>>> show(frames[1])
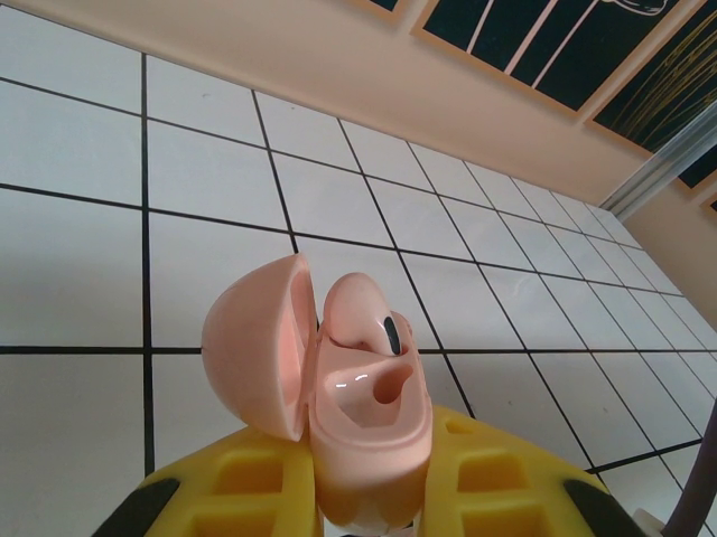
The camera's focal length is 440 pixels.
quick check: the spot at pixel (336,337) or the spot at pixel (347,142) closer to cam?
spot at pixel (336,337)
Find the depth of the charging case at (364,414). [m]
0.08
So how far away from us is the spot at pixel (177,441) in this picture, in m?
0.20
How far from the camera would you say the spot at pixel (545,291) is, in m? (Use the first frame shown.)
0.47
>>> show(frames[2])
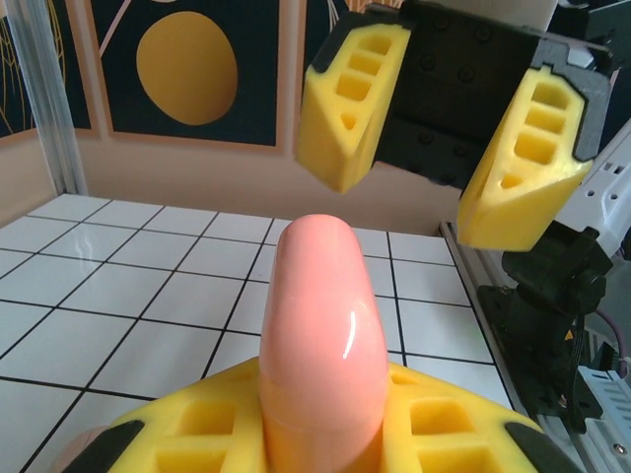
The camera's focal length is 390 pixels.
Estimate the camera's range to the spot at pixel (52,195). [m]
0.75
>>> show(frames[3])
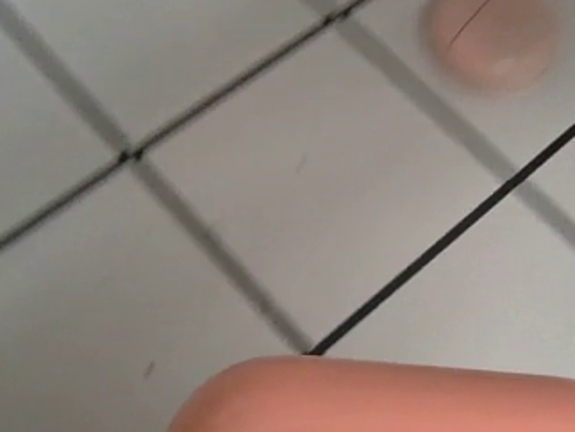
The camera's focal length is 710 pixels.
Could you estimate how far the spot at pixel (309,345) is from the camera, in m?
0.23
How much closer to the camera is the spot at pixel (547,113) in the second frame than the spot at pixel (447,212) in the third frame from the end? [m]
0.36
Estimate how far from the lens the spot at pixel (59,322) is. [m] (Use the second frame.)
0.43
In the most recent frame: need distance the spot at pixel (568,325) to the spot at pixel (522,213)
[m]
0.04
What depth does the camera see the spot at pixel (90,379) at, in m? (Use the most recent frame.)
0.23
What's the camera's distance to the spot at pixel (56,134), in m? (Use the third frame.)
0.27
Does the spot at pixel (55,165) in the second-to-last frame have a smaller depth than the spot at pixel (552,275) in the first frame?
No
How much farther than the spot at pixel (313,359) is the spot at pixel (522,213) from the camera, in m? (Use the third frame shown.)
0.17
